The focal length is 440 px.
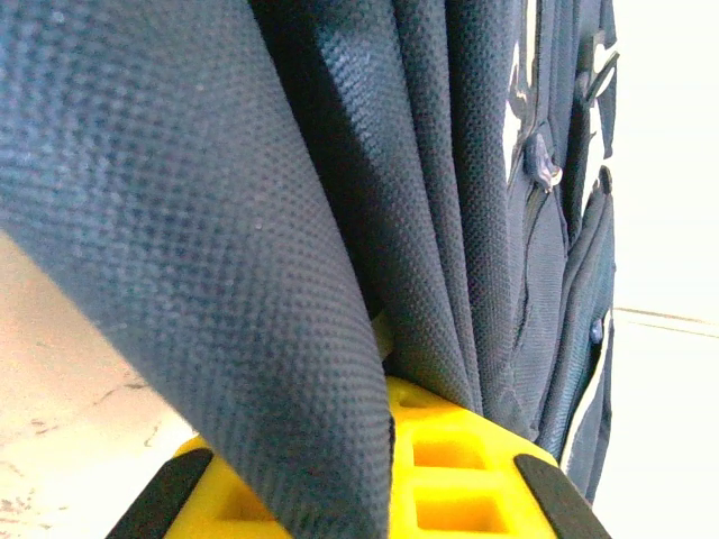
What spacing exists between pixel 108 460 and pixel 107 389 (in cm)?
2.1

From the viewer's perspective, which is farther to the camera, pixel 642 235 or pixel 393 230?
pixel 642 235

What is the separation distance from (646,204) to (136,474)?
61.4cm

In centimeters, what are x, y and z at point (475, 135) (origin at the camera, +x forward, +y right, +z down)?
(8.4, 2.2, -2.5)

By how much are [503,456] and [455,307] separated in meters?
0.029

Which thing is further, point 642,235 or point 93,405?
point 642,235

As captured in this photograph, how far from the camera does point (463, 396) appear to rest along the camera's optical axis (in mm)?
80

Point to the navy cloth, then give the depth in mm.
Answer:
[281, 281], 49 mm

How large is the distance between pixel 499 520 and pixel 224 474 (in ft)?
0.116

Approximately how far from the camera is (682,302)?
676 mm

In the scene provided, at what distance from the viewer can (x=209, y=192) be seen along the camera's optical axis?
1.73 inches

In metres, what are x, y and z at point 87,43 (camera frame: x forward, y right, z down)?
(0.037, -0.023, -0.019)

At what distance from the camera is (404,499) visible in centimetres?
5.4

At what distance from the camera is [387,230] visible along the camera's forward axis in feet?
0.230

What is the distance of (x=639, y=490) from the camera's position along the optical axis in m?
0.598

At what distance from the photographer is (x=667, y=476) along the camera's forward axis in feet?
1.946

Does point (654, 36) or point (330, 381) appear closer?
point (330, 381)

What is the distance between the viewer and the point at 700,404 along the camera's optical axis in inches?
24.65
